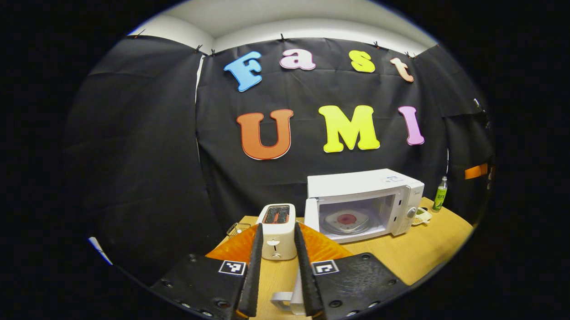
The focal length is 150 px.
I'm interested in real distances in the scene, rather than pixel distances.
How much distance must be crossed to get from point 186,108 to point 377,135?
107.0cm

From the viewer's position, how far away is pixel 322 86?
70.6 cm

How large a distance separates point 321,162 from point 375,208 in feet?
1.224

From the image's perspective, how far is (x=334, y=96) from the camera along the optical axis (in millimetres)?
708

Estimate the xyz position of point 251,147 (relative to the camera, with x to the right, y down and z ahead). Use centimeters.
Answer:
(-17.3, -7.7, 74.0)

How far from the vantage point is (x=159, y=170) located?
0.488 metres

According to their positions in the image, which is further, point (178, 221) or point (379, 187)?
point (178, 221)

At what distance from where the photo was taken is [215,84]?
712mm

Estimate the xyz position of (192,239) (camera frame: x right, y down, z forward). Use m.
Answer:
(-0.504, 0.491, 0.568)

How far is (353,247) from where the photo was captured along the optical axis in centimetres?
37.6

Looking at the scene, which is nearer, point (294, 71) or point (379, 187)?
point (379, 187)

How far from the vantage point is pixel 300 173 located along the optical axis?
735 mm

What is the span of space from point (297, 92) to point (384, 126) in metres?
0.544

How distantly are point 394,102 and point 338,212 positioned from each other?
812 mm

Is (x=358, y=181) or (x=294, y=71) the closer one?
(x=358, y=181)

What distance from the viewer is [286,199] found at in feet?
2.423

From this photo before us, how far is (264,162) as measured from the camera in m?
0.741
